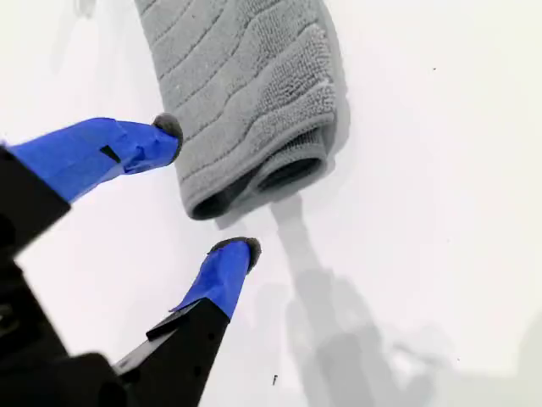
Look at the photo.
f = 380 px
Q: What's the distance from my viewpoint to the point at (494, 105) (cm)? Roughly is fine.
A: 13 centimetres
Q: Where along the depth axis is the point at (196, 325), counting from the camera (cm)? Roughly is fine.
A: 9 centimetres
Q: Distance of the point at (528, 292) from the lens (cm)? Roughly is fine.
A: 12 centimetres
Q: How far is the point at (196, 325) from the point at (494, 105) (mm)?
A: 116 millimetres
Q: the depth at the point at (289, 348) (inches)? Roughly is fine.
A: 7 inches
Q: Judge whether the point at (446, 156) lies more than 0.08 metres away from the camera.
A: Yes
